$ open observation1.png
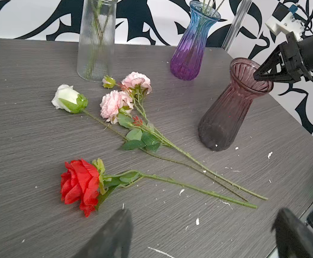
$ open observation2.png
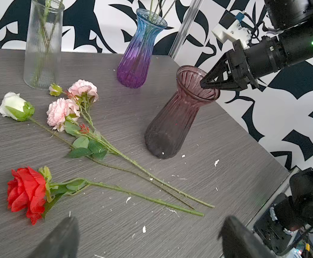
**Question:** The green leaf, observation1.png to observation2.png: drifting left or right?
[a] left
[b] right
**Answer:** [a]

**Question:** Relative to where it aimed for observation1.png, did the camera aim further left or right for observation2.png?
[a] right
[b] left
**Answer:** [a]

